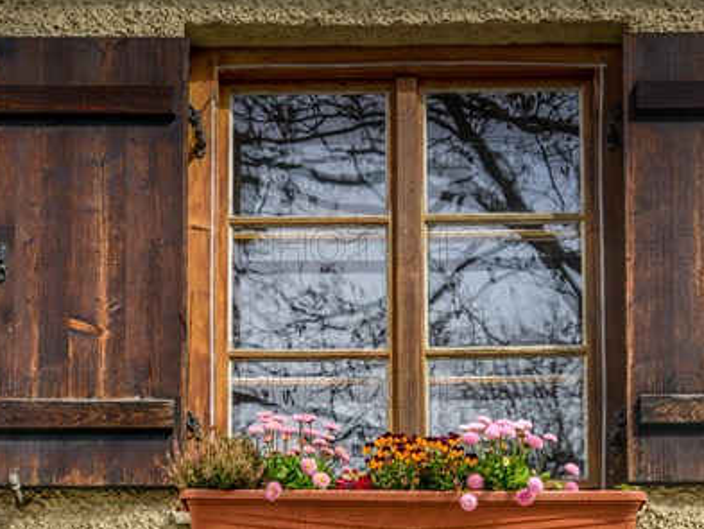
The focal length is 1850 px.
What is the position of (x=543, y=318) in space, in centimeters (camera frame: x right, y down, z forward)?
(55, 15, 527)

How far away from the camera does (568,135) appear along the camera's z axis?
536 cm

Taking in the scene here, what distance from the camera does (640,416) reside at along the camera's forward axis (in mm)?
4974

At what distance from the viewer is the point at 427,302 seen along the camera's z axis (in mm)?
5288

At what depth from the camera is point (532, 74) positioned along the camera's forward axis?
17.6 ft

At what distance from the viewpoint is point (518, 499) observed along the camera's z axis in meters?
4.56

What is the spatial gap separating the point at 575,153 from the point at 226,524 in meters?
1.54

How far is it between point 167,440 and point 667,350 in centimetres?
138

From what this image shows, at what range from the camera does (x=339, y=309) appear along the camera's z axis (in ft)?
17.4

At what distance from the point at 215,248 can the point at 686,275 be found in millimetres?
1334

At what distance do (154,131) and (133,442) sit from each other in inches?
34.1

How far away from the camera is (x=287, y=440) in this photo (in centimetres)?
501

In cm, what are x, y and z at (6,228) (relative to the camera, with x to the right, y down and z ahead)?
(-95, -10, 514)

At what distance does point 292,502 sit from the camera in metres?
4.62

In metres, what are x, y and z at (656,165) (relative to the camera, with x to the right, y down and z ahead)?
(0.85, -0.27, 5.12)

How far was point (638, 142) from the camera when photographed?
5140 mm

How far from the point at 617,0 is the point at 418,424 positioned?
4.33 feet

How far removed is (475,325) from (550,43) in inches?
33.3
